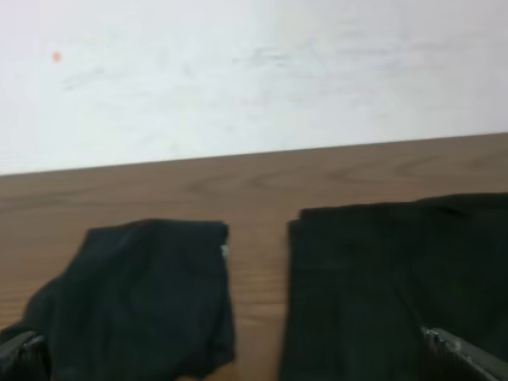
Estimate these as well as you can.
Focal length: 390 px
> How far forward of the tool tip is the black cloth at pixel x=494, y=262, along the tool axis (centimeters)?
22.2
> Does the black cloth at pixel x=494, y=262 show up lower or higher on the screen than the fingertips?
higher
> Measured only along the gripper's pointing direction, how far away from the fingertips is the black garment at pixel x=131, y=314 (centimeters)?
16.2
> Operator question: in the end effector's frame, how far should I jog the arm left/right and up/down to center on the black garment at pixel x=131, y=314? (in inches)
left 3.1, down 5.0
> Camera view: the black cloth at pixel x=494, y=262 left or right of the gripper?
right
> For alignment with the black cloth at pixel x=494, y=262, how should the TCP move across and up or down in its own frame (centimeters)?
right 23.3, down 12.0
